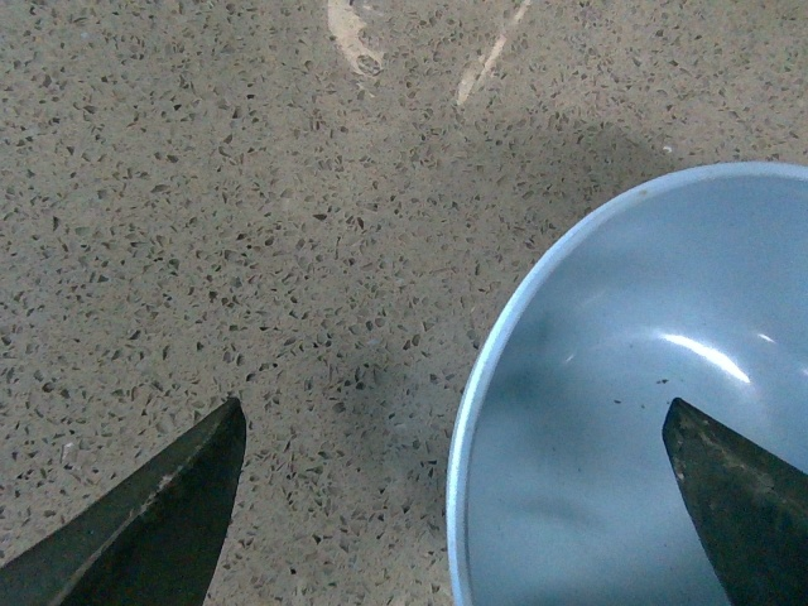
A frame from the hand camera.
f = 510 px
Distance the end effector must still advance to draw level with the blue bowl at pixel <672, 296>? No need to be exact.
around 0.04 m
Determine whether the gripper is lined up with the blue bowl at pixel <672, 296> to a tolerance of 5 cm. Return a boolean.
false
